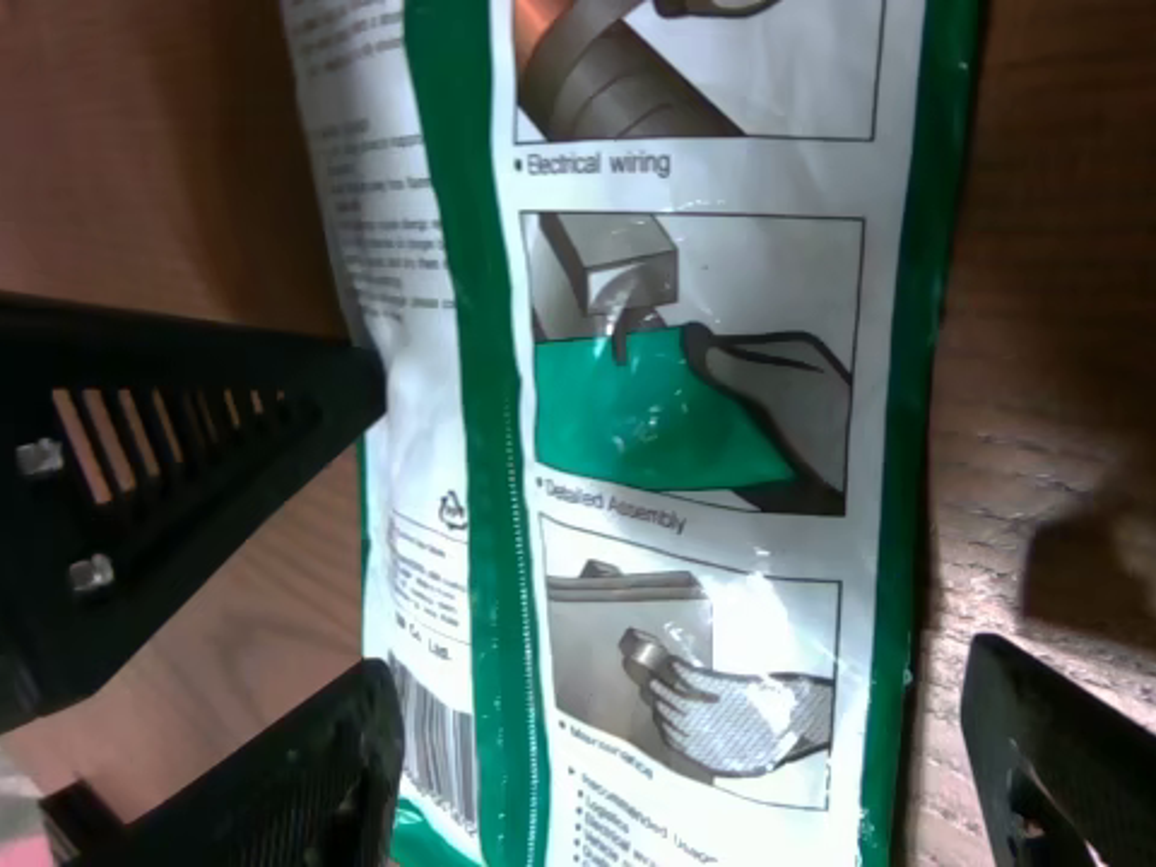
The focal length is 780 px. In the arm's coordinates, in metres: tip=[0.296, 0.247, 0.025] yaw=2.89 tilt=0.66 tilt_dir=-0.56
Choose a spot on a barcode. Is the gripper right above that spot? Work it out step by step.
Barcode: pixel (446, 791)
Spot straight below the gripper: (766, 634)
Offset right in the picture ≈ -0.074 m
Offset up in the picture ≈ -0.060 m
Picture right, in the arm's axes = (cos(yaw), sin(yaw)) = (cos(2.89), sin(2.89)) = (-0.969, 0.249)
Picture up, in the arm's axes = (-sin(yaw), cos(yaw)) = (-0.249, -0.969)
Move = offset right * picture right + offset up * picture up = -0.074 * (-0.969, 0.249) + (-0.060) * (-0.249, -0.969) = (0.087, 0.040) m
Goal = tip + move = (0.296, 0.247) + (0.087, 0.040) = (0.383, 0.287) m
Length of the move = sqrt(0.087^2 + 0.040^2) = 0.096 m
Lined up (within 0.02 m)? 0.096 >= 0.02, so no
